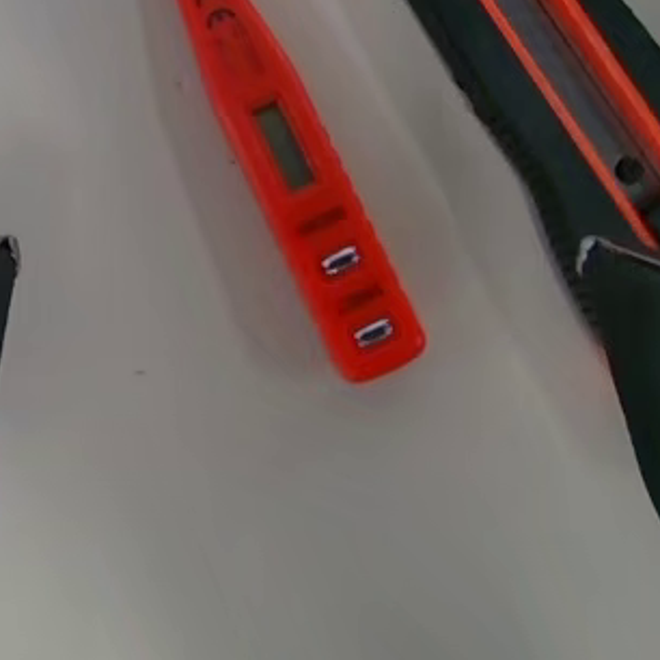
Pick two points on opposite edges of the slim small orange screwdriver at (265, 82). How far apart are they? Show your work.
True span ≈ 1.7 cm
Opposite edges: (214, 107), (294, 69)
Span in the image = √((294 − 214)² + (107 − 69)²) = 89 px
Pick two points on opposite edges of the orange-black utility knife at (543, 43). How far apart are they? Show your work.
True span ≈ 3.4 cm
Opposite edges: (463, 90), (620, 0)
Span in the image = √((620 − 463)² + (90 − 0)²) = 181 px
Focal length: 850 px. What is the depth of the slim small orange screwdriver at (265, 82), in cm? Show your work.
Depth = focal length × true span / span in the image = 850 × 1.7 / 89 = 16.2 cm
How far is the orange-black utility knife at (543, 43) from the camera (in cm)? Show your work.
Depth = focal length × true span / span in the image = 850 × 3.4 / 181 = 16.0 cm
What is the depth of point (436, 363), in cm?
16.1
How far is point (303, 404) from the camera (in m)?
0.160
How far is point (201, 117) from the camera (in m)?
0.165
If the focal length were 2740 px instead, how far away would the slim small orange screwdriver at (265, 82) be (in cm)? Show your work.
Depth = focal length × true span / span in the image = 2740 × 1.7 / 89 = 52.3 cm
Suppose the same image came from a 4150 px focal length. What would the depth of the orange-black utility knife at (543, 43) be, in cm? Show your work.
Depth = focal length × true span / span in the image = 4150 × 3.4 / 181 = 78.0 cm
